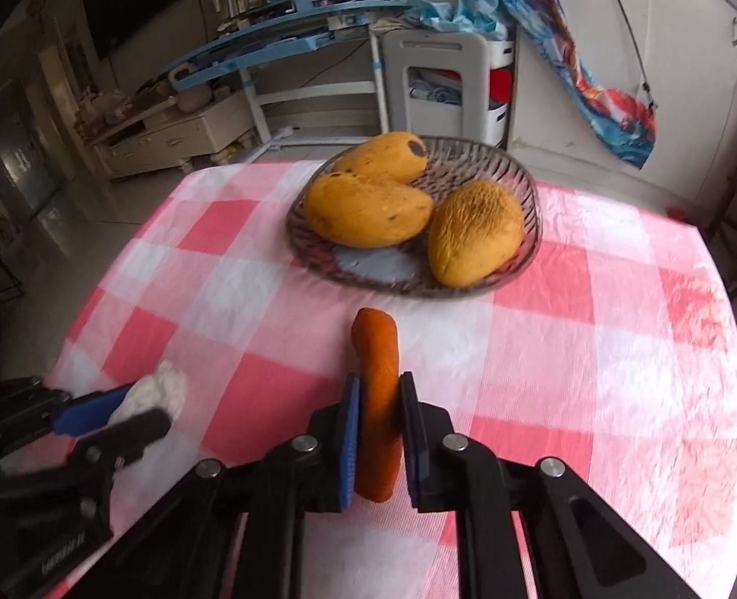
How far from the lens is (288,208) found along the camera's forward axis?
218mm

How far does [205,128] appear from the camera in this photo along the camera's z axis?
3.551 ft

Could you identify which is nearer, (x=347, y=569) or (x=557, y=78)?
(x=347, y=569)

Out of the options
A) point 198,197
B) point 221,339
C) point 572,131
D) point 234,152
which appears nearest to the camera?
point 221,339

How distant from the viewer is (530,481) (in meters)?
0.064

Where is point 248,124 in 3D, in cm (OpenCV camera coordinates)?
(-58.3, -83.8, 126.3)

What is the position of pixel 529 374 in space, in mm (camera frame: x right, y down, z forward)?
(71, 33, 124)

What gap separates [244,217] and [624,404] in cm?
26.8

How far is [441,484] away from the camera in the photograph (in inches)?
2.60

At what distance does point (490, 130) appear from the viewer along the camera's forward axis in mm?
859

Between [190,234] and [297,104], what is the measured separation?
1.417 metres

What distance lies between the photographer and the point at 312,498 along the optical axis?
0.210ft

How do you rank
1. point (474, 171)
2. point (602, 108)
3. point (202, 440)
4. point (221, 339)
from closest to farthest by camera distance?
1. point (202, 440)
2. point (221, 339)
3. point (474, 171)
4. point (602, 108)

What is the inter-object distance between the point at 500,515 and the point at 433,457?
0.027m

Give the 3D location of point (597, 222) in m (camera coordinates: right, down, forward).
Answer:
(0.157, -0.055, 0.171)

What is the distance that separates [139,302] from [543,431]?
262 mm

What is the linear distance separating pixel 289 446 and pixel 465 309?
0.106m

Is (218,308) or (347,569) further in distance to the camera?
(218,308)

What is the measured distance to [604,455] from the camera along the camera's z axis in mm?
94

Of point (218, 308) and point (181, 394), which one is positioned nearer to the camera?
point (181, 394)

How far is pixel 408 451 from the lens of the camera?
7.8 cm

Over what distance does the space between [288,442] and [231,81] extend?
1629 mm

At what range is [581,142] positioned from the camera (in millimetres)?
775
